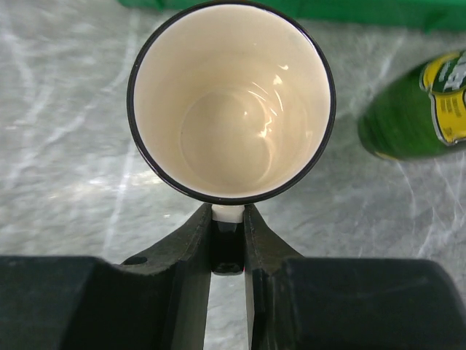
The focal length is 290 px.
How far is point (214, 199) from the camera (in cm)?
11.5
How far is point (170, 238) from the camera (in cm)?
9.5
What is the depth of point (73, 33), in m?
0.284
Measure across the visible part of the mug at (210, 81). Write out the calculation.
Physical span ~ 8.7 cm
Edge pixels: (157, 28), (303, 175)
Span in pixels = sqrt((303 - 157)**2 + (175 - 28)**2) = 207 px
